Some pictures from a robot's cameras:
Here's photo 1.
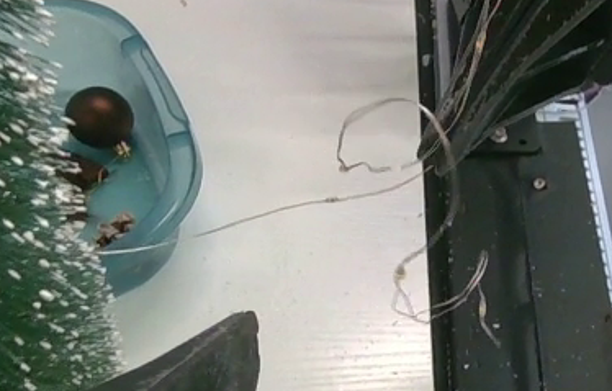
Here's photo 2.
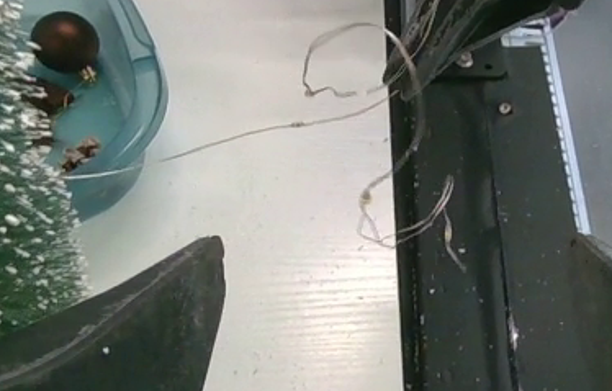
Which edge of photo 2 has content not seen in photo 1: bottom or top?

Bottom.

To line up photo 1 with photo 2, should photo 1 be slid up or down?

Up.

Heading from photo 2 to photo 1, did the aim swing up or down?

Up.

